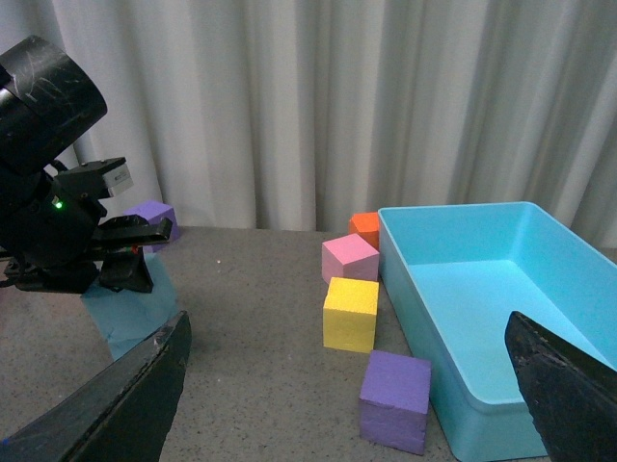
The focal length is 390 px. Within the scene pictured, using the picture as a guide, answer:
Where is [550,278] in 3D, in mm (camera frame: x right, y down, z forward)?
(331, 59, 521)

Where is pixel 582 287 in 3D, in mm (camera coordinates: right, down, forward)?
(337, 64, 468)

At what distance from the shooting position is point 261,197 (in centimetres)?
71.9

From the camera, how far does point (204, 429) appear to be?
36.7 centimetres

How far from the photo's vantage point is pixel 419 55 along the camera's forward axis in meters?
0.61

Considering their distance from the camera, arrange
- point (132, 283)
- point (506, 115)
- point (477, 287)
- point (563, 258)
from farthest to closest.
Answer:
point (506, 115), point (477, 287), point (563, 258), point (132, 283)

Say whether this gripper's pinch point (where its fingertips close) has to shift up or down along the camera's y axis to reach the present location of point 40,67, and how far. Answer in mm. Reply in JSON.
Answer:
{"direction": "up", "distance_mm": 129}

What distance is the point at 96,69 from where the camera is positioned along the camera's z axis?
0.55m

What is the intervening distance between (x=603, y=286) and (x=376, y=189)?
36.0 cm

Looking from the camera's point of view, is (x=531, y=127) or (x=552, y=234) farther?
(x=531, y=127)

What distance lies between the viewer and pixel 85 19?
0.52 meters

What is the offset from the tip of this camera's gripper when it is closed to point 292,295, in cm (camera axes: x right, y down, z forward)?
(-3.1, 6.1, 43.8)

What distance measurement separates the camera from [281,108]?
1.978 ft

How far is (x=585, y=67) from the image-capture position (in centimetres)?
57.3

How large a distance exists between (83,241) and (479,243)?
1.736ft

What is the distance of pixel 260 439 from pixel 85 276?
22.0 cm

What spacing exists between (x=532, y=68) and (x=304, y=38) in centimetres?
34.3

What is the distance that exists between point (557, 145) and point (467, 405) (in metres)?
0.53

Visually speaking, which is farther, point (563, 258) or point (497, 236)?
point (497, 236)

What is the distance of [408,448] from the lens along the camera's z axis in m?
0.34

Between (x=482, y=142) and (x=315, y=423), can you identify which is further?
(x=482, y=142)

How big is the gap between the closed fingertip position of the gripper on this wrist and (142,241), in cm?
27.0

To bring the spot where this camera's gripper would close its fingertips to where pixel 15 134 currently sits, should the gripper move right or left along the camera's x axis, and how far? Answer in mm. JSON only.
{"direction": "left", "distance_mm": 192}

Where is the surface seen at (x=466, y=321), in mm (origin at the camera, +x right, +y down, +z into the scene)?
(201, 111, 490)

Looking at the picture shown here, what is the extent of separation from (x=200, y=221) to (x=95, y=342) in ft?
0.99

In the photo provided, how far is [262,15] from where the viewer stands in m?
0.56

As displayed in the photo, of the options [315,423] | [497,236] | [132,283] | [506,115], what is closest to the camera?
[132,283]
